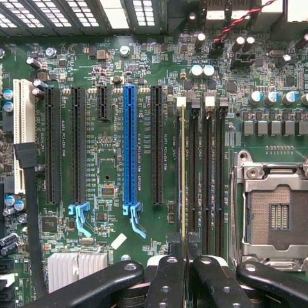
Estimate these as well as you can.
**Question:** Estimate the camera's range to the spot at pixel <235, 259>.
**Answer:** 19.3 cm

**Question:** i need the depth for the motherboard at <110, 212>
**Answer:** 20.3 cm

**Question:** From the camera, how far is the empty processor socket at <280, 215>?
**Answer:** 19.0 cm

